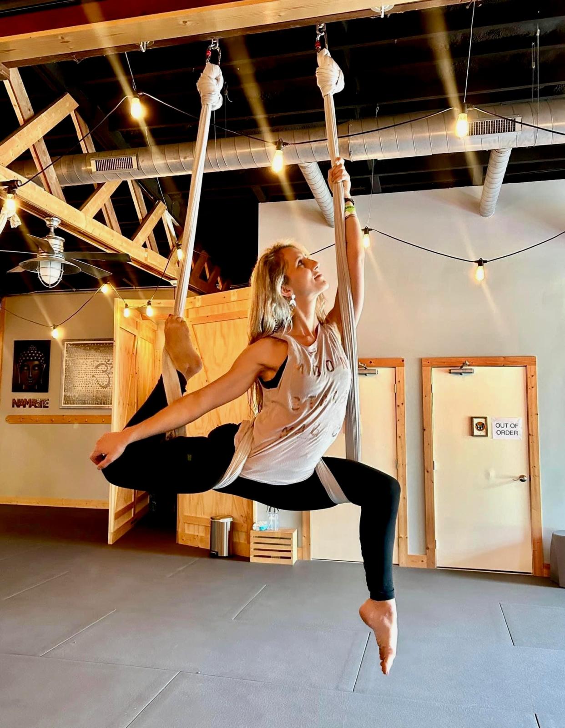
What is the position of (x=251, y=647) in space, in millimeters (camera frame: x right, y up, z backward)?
(-203, -1850, -3447)

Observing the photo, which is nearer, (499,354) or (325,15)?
(325,15)

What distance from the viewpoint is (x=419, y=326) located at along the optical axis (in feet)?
18.6

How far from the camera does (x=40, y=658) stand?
3273mm

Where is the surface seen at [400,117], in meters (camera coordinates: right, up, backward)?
(0.91, 1.89, -4.06)

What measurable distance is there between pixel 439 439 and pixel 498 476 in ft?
2.20

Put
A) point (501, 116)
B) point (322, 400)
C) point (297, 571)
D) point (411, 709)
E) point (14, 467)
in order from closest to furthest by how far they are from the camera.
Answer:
point (322, 400) < point (411, 709) < point (501, 116) < point (297, 571) < point (14, 467)

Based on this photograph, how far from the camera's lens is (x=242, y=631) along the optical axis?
371 cm

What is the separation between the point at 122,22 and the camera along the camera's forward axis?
219cm

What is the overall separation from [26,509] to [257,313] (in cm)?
802

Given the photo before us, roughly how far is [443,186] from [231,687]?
5.14m

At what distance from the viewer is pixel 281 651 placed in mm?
3387

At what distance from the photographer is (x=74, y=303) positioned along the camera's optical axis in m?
8.96

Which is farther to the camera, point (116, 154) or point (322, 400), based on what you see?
point (116, 154)

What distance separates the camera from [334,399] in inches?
65.7

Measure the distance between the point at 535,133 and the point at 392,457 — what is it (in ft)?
10.7

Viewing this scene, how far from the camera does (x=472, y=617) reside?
4.05 metres

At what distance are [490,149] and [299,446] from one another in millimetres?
3697

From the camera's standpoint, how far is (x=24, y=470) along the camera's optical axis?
8.77m

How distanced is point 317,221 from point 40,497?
21.0 ft

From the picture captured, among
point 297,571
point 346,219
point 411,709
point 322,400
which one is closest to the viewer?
point 322,400

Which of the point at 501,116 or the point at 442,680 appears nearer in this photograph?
the point at 442,680

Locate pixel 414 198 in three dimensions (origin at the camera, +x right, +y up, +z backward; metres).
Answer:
(1.45, 1.82, -5.80)
